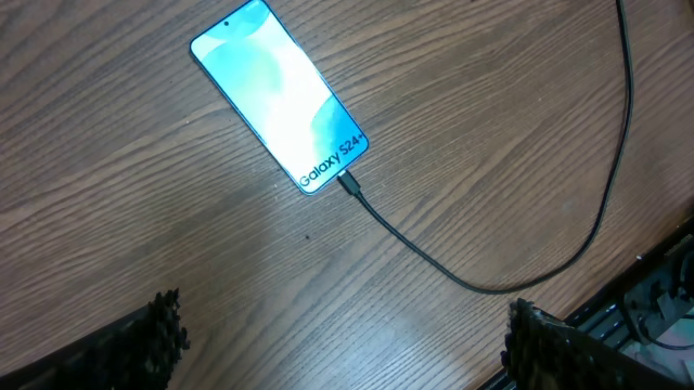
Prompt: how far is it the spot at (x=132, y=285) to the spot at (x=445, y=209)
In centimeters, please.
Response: 28.4 centimeters

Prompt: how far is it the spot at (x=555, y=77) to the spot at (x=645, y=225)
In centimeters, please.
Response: 21.4 centimeters

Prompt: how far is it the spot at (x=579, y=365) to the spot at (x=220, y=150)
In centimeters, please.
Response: 28.2 centimeters

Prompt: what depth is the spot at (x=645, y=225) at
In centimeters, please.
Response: 41.6 centimeters

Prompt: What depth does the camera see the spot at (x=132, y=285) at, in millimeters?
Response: 282 millimeters

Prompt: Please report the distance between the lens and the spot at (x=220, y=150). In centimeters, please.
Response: 29.5 centimeters

